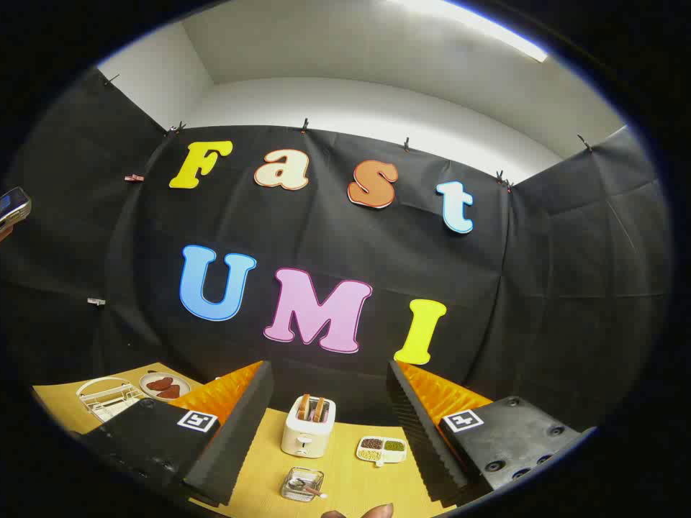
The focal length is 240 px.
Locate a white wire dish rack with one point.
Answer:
(109, 398)

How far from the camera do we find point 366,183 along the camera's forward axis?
3.010ft

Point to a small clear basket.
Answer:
(302, 483)

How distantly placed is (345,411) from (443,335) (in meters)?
0.52

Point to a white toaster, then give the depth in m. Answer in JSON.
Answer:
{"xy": [309, 426], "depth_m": 0.424}

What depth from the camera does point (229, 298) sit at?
0.79 m

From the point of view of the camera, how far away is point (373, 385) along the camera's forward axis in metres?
0.78

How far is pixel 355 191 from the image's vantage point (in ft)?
2.98

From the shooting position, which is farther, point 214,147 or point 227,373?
point 214,147

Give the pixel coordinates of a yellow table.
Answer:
(344,468)

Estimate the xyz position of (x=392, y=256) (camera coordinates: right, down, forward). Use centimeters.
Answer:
(17.6, -1.2, 86.6)

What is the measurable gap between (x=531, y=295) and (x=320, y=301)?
87.4cm

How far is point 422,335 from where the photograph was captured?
82.6 centimetres

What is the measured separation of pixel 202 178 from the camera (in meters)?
0.87

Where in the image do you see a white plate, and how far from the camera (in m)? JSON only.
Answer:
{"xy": [164, 385], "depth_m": 0.523}

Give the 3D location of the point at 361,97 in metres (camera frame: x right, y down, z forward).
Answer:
(0.110, -1.104, 1.080)

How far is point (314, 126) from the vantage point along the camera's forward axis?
100.9 cm

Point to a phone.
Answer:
[8,210]

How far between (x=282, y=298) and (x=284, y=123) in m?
1.00

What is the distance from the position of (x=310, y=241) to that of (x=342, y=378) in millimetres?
603

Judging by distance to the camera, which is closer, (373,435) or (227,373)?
(373,435)

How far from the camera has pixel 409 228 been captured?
894mm

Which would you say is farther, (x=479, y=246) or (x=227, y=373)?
(x=479, y=246)
